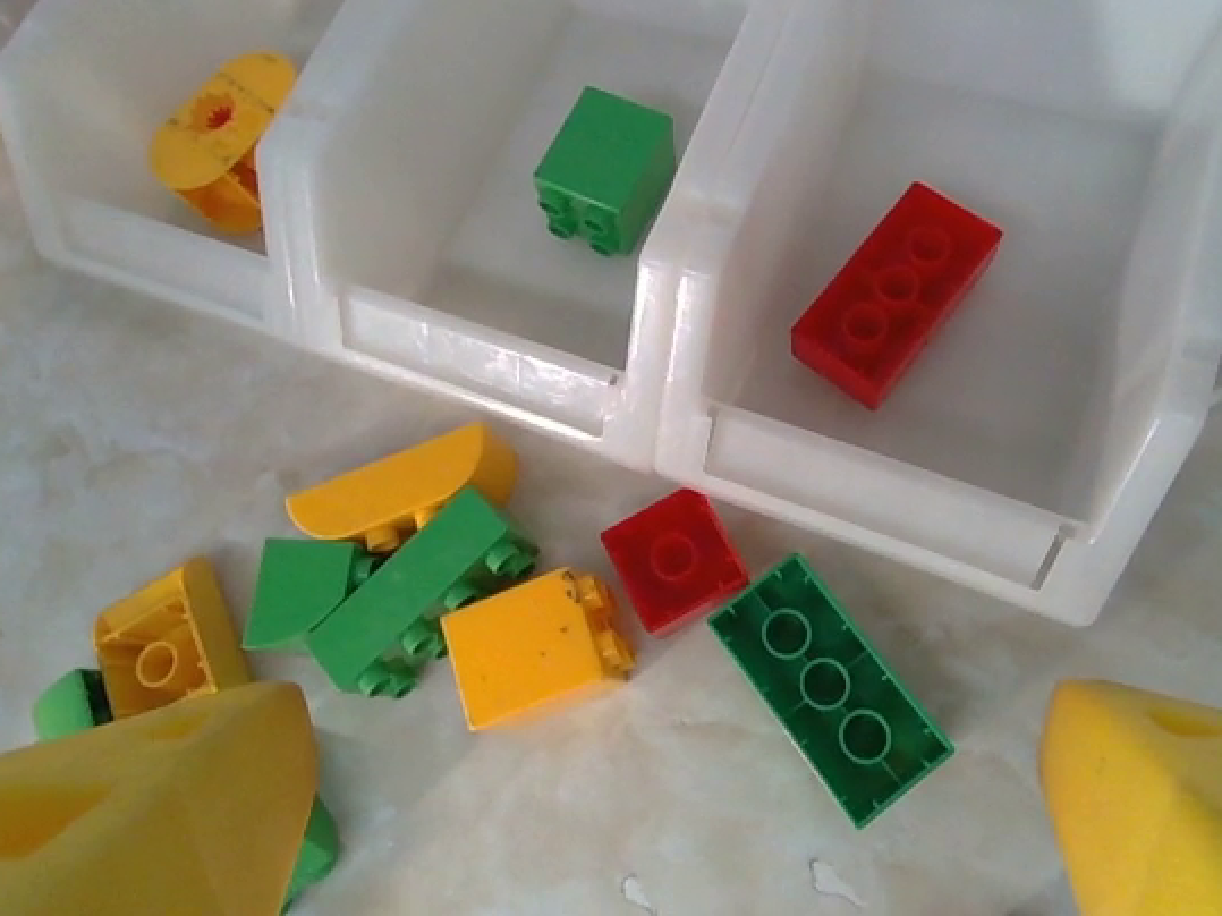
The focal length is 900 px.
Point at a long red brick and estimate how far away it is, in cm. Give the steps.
Pixel: (894, 291)
Edge pixels: (825, 379), (962, 207)
Size in pixels = sqrt((962 - 825)^2 + (379 - 207)^2) = 220 px
Actual size ≈ 6.7 cm
Distance = focal length * actual size / size in pixels = 900 * 6.7 / 220 = 27.4 cm
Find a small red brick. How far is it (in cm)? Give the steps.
Pixel: (674, 556)
Edge pixels: (646, 509), (704, 614)
Size in pixels = sqrt((704 - 646)^2 + (614 - 509)^2) = 120 px
Actual size ≈ 3.3 cm
Distance = focal length * actual size / size in pixels = 900 * 3.3 / 120 = 24.8 cm
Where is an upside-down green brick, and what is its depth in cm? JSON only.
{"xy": [828, 683], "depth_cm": 23.4}
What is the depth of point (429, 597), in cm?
24.7
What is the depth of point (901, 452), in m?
0.269
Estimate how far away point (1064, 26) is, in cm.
26.8
